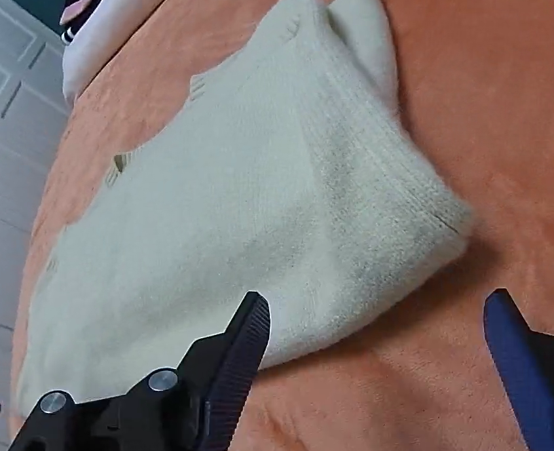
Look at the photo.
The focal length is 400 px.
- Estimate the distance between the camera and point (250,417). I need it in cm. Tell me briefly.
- The picture puts point (250,417) at a depth of 15.3 centimetres.
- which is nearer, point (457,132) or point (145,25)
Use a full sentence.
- Weighing point (457,132) against point (145,25) for camera distance, the nearer is point (457,132).
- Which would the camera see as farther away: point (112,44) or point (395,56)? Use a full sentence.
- In terms of distance to the camera, between point (112,44) and point (395,56) the larger belongs to point (112,44).
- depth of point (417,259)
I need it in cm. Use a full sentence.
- Seen from the camera, point (417,259) lies at a depth of 11.4 centimetres.
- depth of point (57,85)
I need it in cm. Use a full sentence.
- The estimated depth of point (57,85) from the camera is 172.8 centimetres.
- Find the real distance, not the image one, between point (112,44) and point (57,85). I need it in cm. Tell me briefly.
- Straight-line distance, point (112,44) to point (57,85): 108.6 centimetres.
